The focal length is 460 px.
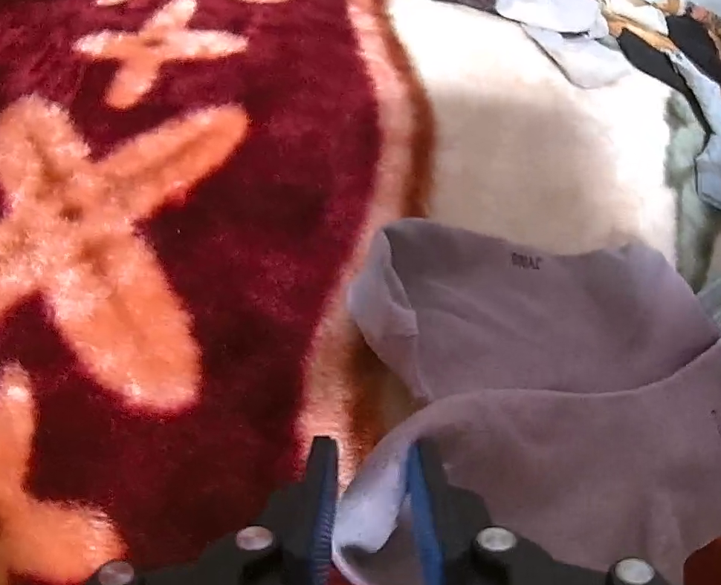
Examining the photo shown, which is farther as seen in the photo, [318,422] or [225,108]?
[225,108]

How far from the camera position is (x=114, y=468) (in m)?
0.124

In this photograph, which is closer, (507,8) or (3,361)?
(3,361)

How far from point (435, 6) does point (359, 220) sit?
7.58 inches

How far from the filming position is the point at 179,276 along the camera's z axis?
16.2 cm

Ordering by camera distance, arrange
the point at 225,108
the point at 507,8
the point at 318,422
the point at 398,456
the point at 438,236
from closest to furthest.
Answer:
1. the point at 398,456
2. the point at 318,422
3. the point at 438,236
4. the point at 225,108
5. the point at 507,8

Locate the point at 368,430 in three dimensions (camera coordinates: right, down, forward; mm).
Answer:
(3, 47, 149)

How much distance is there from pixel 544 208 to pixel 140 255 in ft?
0.599

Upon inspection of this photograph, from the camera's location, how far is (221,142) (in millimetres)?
191

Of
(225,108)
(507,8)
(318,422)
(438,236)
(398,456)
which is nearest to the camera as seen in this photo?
(398,456)

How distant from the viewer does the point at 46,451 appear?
0.394 ft

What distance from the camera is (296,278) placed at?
171mm

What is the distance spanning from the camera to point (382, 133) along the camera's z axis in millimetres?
208

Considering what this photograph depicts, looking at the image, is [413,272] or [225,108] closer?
[413,272]

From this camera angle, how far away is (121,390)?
0.137 m

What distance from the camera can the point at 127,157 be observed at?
0.587ft

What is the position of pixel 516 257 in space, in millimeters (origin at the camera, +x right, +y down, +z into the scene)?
(66, -16, 186)

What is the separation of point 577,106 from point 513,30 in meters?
0.074

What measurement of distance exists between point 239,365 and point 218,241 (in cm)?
5.1

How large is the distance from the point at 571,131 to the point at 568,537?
21.4 centimetres

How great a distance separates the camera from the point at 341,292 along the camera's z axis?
0.172m

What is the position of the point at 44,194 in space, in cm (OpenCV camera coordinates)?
(-13.6, -4.6, 16.0)

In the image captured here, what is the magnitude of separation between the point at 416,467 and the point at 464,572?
0.034m
